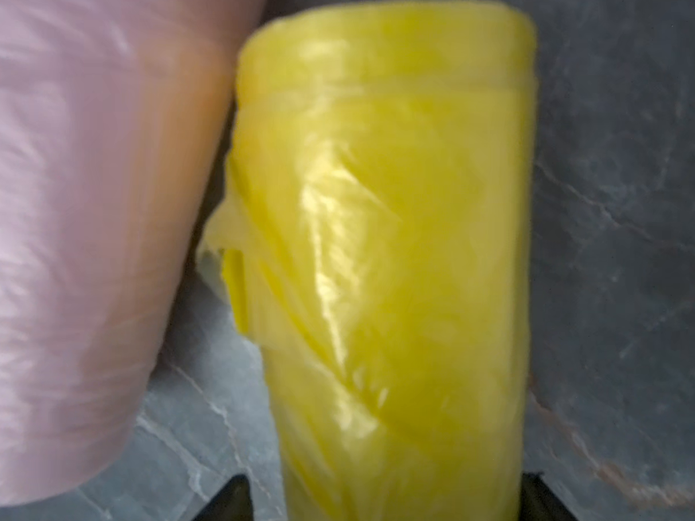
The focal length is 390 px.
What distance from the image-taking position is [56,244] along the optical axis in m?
0.07

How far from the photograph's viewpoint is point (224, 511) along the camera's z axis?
0.08m

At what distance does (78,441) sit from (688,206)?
0.15m

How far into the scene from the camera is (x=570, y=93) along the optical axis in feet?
0.28

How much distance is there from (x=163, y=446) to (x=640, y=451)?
14.2cm

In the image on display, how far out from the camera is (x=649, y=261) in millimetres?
91

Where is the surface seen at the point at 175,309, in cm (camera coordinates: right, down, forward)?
(-4.8, 1.3, 11.2)

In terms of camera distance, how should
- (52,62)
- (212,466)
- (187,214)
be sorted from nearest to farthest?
(52,62) → (187,214) → (212,466)

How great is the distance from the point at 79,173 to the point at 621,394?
0.13 meters

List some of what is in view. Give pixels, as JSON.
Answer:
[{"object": "yellow roll", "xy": [394, 273]}]

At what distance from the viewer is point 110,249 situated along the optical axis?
0.233 feet

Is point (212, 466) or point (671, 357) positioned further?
point (212, 466)

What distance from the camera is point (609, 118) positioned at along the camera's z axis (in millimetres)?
86

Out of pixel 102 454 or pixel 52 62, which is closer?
pixel 52 62

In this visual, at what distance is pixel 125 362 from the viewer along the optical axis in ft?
0.27

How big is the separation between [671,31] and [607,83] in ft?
0.05

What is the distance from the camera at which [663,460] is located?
0.10m

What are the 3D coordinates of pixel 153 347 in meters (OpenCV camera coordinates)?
(-0.044, 0.019, 0.091)
